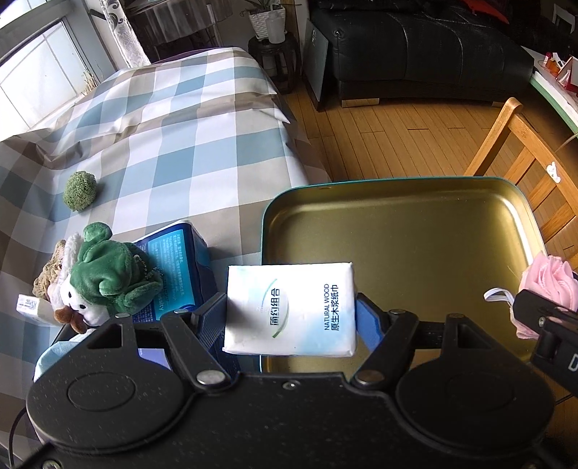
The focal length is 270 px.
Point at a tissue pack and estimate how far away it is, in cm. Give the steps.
Position in the image: (281, 310)
Edge pixels: (227, 310), (354, 310)
Size in the image = 354 - 227 = 127 px
True size ~ 6.2 cm
Distance = focal length * true size / size in the image = 270 * 6.2 / 127 = 13.2 cm
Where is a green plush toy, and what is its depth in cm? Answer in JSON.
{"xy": [111, 279], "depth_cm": 14.5}
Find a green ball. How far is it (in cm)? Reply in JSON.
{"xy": [79, 194], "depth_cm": 30.1}
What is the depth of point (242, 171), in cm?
31.4
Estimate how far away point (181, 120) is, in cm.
37.0
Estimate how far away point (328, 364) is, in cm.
20.3
